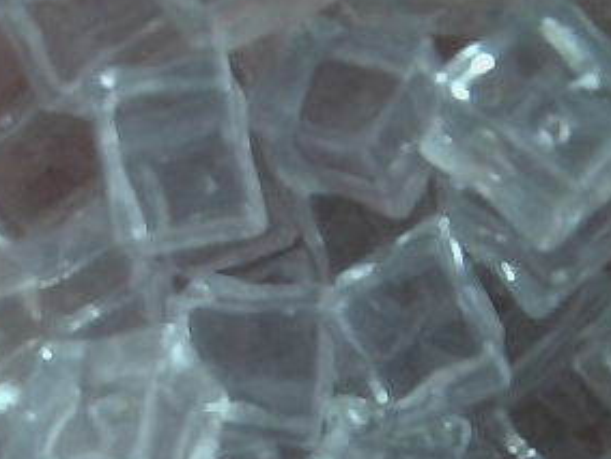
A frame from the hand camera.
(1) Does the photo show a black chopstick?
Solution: no
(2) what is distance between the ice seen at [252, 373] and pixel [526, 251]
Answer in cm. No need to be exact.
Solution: 4cm
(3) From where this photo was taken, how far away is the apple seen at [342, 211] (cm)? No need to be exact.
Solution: I can't find the apple in this picture.
